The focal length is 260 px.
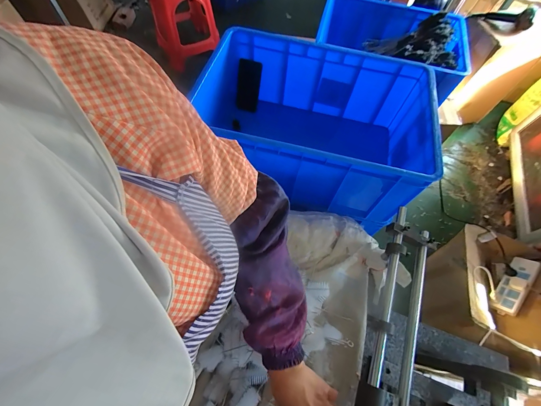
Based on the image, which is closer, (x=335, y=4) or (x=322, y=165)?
(x=322, y=165)

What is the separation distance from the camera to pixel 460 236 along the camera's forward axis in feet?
3.55

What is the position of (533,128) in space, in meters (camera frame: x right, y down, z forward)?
(1.293, -0.366, 1.291)

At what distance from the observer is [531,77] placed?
5.502 feet

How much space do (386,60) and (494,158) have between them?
1.27 m

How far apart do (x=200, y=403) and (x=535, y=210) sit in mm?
1482

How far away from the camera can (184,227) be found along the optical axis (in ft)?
0.73

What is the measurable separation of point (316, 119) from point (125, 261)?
963 mm

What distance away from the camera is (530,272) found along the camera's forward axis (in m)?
0.98

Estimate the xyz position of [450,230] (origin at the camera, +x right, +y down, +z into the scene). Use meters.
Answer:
(0.910, 0.137, 1.326)

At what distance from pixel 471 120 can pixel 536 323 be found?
1296 mm

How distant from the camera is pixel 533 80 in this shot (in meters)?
1.70

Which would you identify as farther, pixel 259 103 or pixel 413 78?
pixel 259 103

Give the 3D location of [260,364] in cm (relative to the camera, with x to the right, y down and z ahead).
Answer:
(-1.8, 28.2, 45.8)

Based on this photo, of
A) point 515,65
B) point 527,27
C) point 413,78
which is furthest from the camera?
point 515,65

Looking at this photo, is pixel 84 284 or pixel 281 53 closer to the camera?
pixel 84 284

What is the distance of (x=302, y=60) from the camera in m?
0.83

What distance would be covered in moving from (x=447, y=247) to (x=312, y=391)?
997 mm

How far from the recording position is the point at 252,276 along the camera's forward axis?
0.34 m

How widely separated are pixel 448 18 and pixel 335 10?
1.683 ft

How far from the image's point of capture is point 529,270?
99.1 centimetres

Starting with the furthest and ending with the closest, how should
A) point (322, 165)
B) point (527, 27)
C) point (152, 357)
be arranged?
1. point (527, 27)
2. point (322, 165)
3. point (152, 357)

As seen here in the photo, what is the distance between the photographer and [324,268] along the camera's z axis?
551 millimetres
